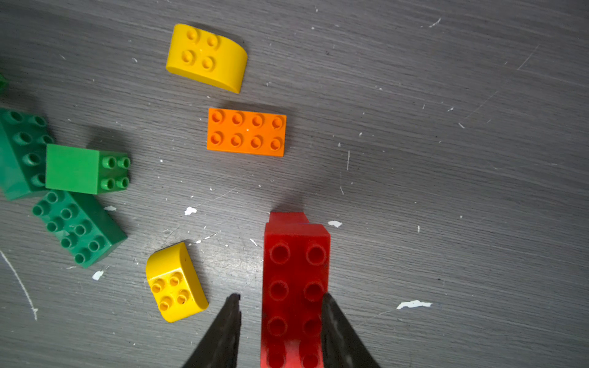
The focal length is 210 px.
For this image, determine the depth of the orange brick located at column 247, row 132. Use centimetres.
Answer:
It's about 16.4 centimetres away.
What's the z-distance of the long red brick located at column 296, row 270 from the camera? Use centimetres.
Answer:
Maybe 9.1 centimetres.
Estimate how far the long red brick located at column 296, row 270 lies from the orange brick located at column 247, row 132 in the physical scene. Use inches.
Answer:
4.3 inches or so.
